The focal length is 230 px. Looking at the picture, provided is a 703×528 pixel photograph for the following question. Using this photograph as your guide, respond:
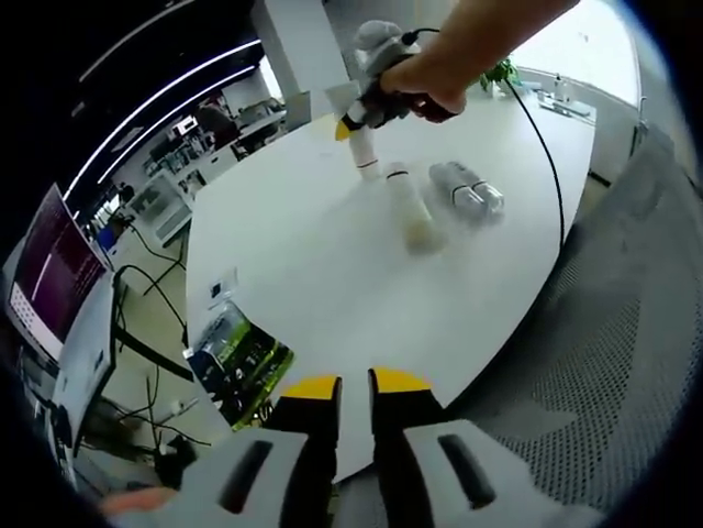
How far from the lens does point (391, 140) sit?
0.542 meters

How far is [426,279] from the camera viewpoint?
0.244 m

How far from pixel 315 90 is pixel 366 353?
3.013 meters

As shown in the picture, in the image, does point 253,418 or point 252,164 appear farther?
point 252,164

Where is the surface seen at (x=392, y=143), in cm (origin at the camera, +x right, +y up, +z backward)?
(9.3, 30.3, -52.2)

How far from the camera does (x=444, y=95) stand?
183mm

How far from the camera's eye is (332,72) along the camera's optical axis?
7.055 ft

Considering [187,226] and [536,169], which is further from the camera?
[187,226]

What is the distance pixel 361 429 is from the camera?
0.532 ft

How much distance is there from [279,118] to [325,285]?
8.310 ft

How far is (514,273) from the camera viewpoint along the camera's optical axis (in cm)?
21.3

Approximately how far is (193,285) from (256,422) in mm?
312

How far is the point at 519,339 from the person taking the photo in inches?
6.68

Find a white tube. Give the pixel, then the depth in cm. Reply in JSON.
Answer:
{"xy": [365, 154], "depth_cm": 37.8}

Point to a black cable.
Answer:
(544, 138)

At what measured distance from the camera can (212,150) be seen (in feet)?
6.721

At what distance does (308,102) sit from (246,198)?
1758 mm

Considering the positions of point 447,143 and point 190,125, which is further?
point 190,125

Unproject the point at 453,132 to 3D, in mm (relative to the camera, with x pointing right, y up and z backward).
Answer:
(255, 345, -498)
